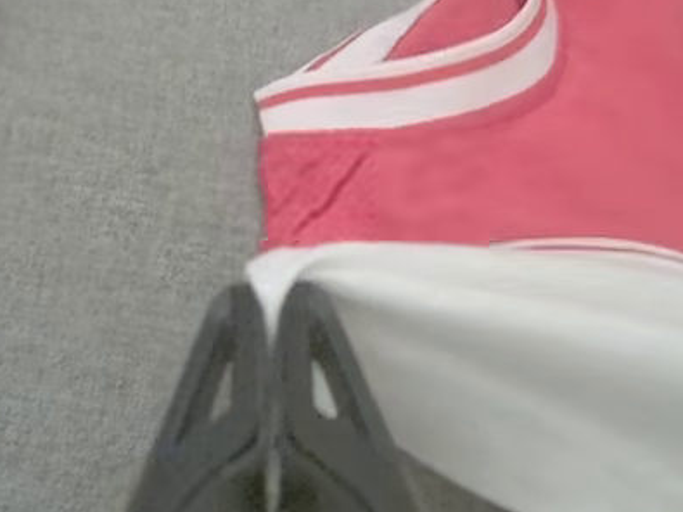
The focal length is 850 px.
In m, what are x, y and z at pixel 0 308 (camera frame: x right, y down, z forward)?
(-0.076, 0.012, 0.183)

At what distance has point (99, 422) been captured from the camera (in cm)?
17.9

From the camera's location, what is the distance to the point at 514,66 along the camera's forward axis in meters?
0.244

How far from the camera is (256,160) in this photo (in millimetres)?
220

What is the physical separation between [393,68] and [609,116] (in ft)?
0.217

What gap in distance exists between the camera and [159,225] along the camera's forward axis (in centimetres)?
20.3

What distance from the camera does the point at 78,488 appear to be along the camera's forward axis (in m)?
0.172

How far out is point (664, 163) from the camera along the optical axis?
0.796 ft

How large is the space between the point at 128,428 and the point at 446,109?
119mm

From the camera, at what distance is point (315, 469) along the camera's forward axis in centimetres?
7.8

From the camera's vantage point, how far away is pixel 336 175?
0.705 feet

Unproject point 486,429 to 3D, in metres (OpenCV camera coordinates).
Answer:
(0.020, 0.024, 0.120)

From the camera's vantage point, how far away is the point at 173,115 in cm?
22.0

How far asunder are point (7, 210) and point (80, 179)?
0.019m

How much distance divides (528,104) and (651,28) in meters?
0.067

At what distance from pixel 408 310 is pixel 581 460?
0.120 feet

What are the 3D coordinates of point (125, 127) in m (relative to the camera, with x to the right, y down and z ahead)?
(-0.056, -0.033, 0.214)
